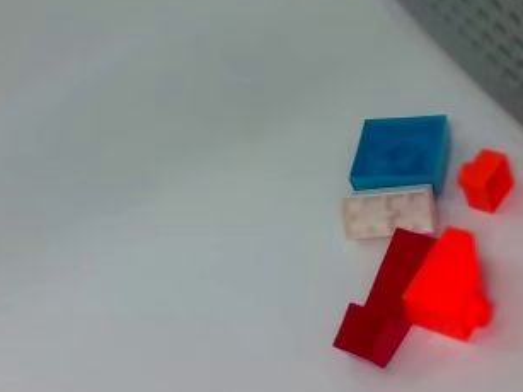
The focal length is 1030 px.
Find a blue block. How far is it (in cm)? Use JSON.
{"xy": [402, 150], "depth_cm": 38.2}
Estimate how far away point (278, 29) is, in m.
0.477
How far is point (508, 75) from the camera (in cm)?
34.8
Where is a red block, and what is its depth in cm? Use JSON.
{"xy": [486, 179], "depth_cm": 35.2}
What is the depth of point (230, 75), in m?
0.467
